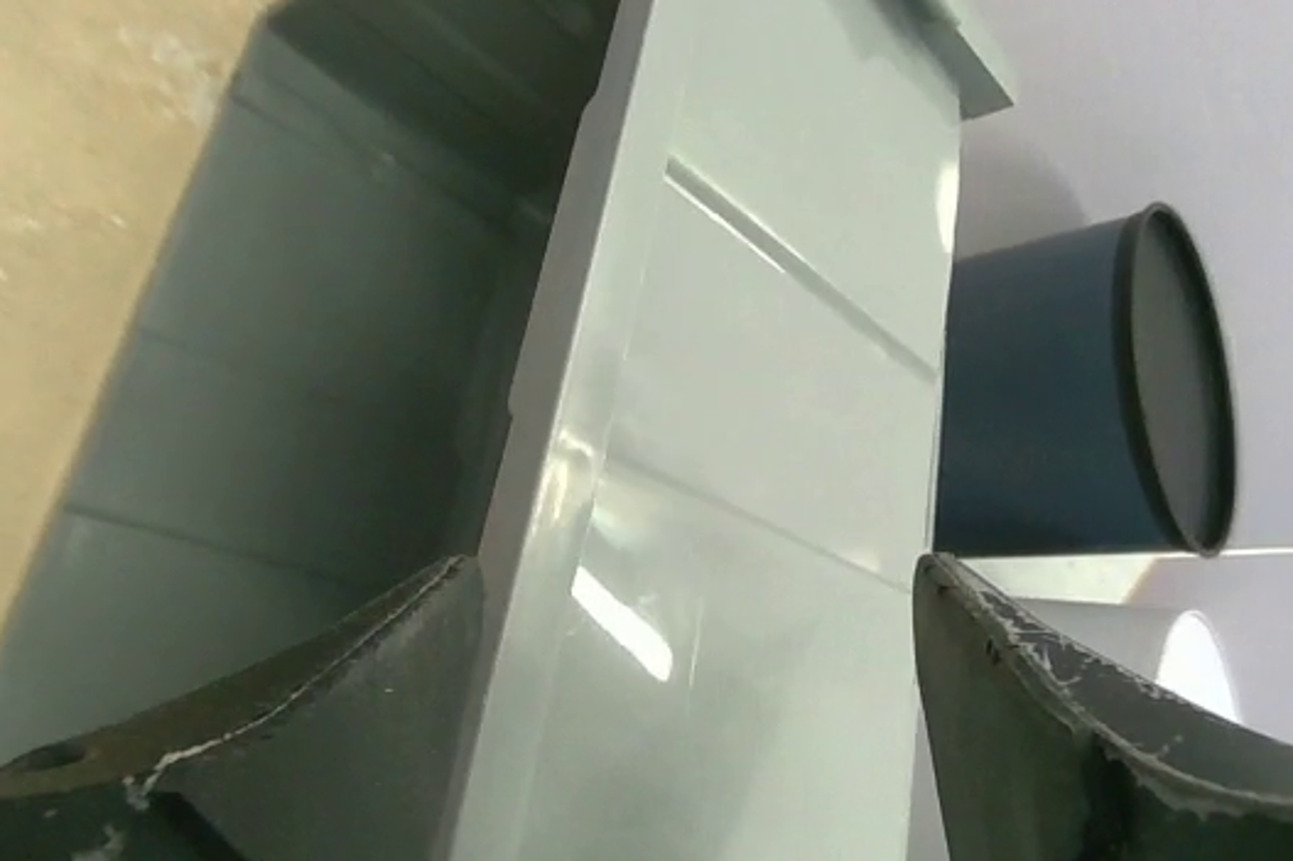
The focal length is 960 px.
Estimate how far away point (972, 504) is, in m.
0.60
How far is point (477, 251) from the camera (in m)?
0.51
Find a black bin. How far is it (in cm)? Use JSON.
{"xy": [1090, 403], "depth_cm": 54.7}
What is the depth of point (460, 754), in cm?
14.2
